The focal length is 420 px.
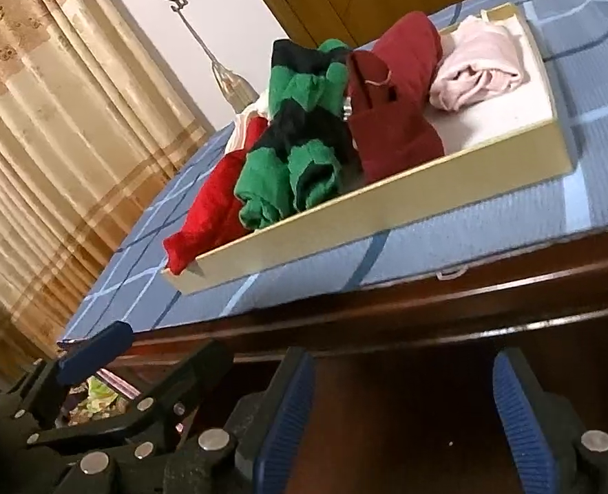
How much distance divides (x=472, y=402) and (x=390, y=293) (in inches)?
6.31

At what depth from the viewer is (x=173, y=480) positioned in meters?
0.07

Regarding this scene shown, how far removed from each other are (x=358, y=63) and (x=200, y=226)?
15.8cm

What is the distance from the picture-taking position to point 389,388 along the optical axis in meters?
0.35

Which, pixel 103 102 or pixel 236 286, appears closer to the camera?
pixel 236 286

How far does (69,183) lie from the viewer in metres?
1.57

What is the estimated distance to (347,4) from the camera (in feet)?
4.05

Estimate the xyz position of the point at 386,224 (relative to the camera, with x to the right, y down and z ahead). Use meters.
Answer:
(0.043, -0.012, 0.221)

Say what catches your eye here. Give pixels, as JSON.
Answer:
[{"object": "beige curtain", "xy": [18, 64]}]

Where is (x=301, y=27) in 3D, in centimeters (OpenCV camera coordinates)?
(-4.1, -73.3, 129.5)

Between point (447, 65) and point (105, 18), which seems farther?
point (105, 18)

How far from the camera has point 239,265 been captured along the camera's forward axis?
28.8 cm

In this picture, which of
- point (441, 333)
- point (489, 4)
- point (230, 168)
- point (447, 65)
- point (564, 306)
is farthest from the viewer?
point (489, 4)

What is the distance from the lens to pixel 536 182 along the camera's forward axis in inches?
6.77

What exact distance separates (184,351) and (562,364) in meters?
0.28

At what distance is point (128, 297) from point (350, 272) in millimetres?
346

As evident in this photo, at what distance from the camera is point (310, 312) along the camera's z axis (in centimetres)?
22.4

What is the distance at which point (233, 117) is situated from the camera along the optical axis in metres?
1.51
